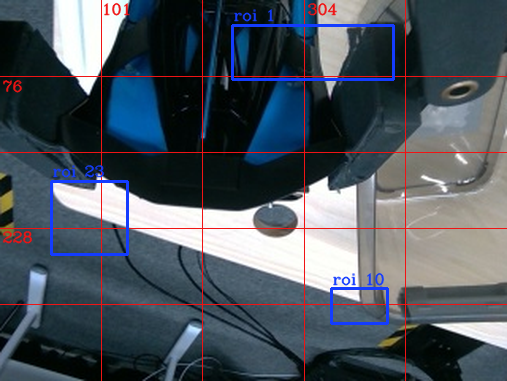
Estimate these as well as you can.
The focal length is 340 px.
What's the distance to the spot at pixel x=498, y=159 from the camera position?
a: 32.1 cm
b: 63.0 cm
a
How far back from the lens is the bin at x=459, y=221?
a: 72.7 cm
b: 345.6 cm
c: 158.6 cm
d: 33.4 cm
d
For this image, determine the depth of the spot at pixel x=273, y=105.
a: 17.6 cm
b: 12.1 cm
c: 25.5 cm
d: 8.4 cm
d
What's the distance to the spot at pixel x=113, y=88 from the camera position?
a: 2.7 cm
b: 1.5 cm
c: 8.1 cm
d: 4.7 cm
c
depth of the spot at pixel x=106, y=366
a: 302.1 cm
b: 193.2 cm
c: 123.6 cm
b
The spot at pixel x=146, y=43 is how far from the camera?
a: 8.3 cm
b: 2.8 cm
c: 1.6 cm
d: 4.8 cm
a
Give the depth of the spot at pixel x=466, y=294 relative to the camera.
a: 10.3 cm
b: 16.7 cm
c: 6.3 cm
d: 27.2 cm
d
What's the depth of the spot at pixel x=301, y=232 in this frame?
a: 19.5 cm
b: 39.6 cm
b
